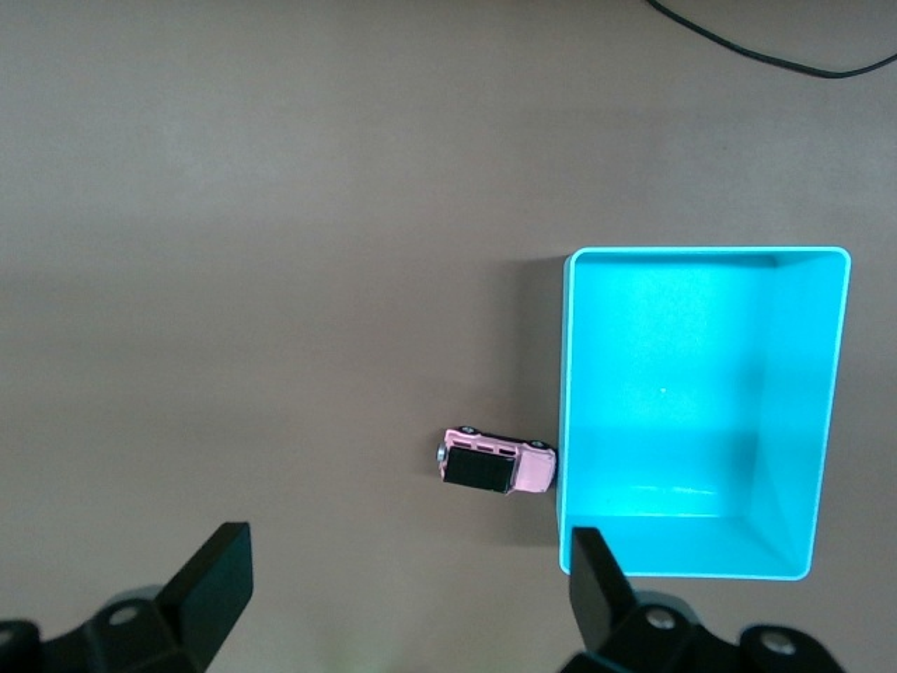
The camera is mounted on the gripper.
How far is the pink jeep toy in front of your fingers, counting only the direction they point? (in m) About 0.361 meters.
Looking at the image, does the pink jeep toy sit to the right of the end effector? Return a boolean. True
